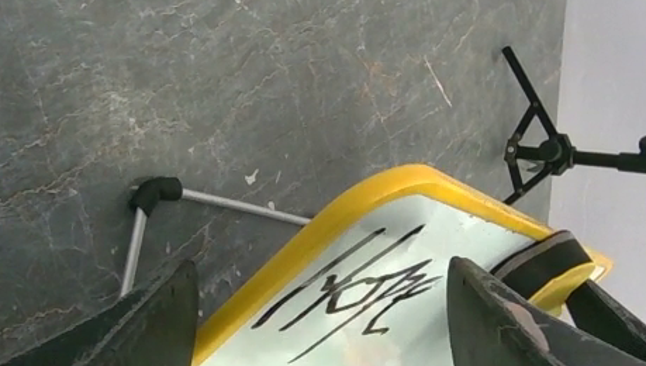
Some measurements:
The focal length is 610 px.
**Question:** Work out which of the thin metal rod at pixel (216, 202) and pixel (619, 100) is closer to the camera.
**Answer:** The thin metal rod at pixel (216, 202).

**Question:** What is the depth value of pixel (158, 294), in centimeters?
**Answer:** 11 centimeters.

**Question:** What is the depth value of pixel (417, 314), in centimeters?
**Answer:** 21 centimeters.

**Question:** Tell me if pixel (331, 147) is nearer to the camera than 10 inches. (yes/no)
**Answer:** No.

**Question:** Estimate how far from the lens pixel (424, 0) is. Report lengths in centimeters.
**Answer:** 46 centimeters.

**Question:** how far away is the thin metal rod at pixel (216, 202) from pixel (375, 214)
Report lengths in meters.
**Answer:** 0.18 meters.

